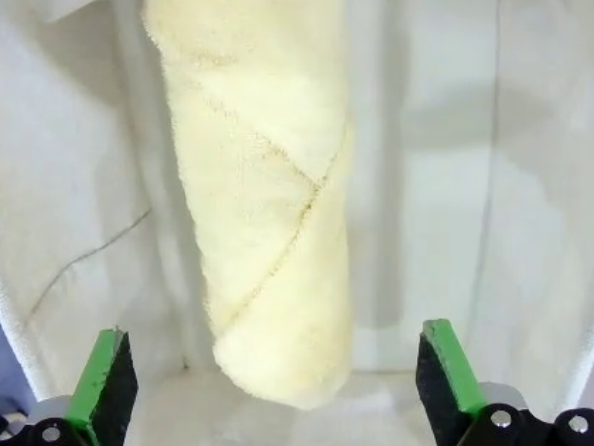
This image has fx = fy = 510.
Operator: Say whether the pale yellow towel located at <262, 173> is located less than 10 centimeters from the camera that shot this. Yes or no?
Robot: no
Operator: Tell me the distance from the viewpoint to the surface at <290, 290>. Use centimetres. Just the number.
Robot: 22.9
Operator: The surface at <320, 230> is how far from the camera (centimetres)? Just the number.
Robot: 22.0
Operator: Assess if the surface at <550, 262> is at a larger distance from the camera than the surface at <133, 432>. Yes or no?
Robot: no
Operator: So how far is the pale yellow towel located at <262, 173> from the surface at <21, 289> (centimetres)? Just the number.
Robot: 10.6
